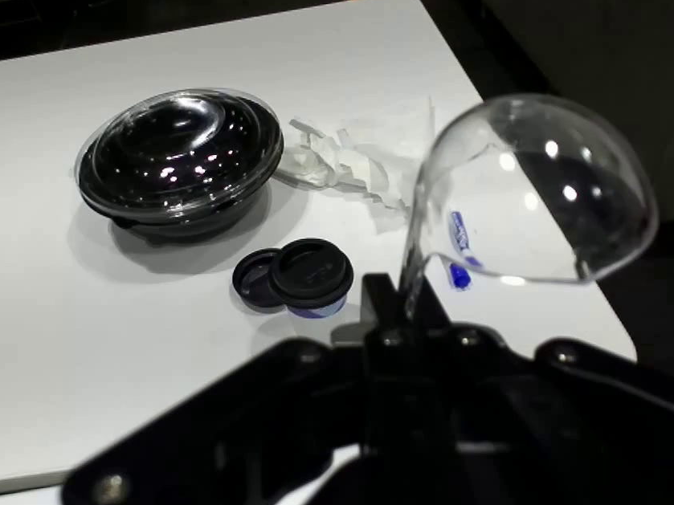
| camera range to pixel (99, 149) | 66.4 centimeters |
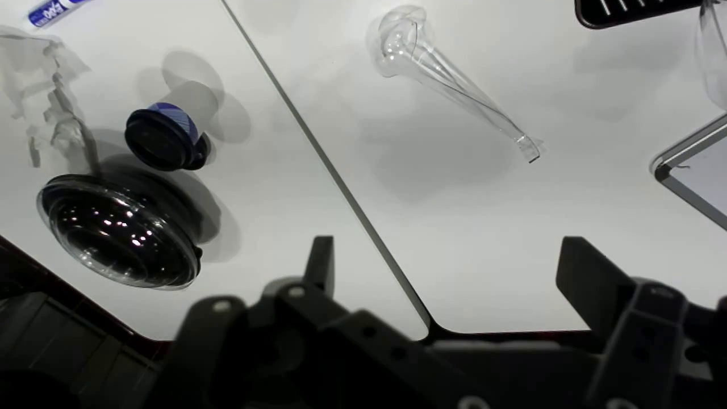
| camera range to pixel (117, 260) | 65.3 centimeters |
